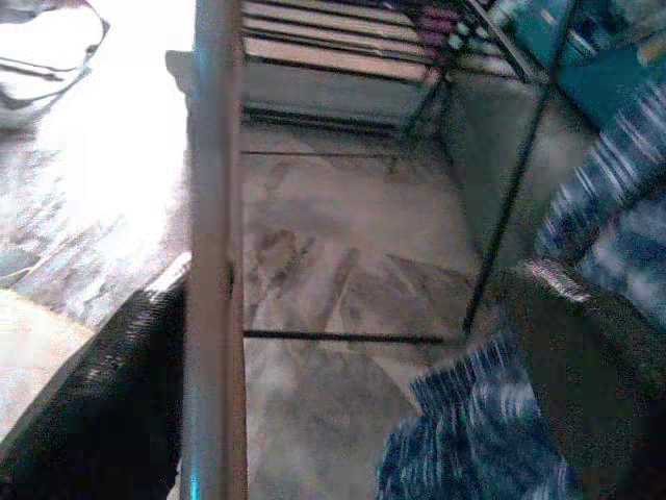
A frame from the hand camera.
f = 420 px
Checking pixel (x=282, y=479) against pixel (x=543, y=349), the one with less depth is pixel (x=543, y=349).
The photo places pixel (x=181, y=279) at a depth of 77 millimetres.
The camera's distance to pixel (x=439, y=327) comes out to 867 millimetres.
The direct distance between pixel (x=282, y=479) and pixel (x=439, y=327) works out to 418 millimetres.
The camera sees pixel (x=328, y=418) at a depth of 714 millimetres.
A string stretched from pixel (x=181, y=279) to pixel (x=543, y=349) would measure 72 millimetres.
